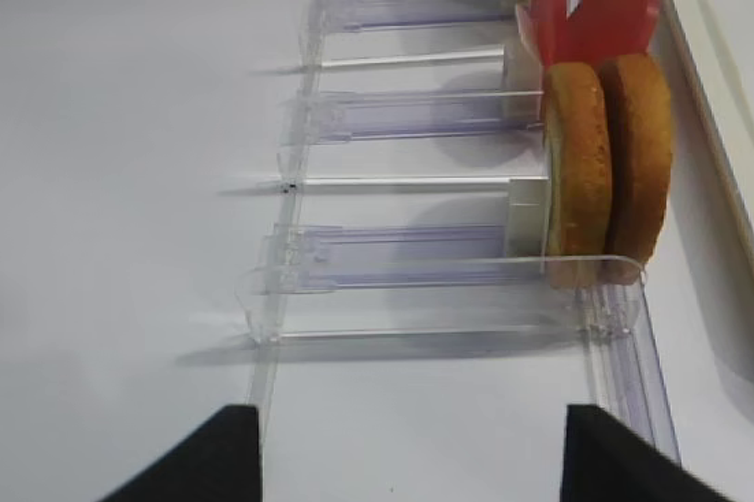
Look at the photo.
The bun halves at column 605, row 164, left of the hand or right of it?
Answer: Right.
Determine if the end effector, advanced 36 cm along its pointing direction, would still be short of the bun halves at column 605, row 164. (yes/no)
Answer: No.
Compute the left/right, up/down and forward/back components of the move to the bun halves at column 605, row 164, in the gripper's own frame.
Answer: 7.6 cm to the right, then 2.3 cm up, then 15.7 cm forward.
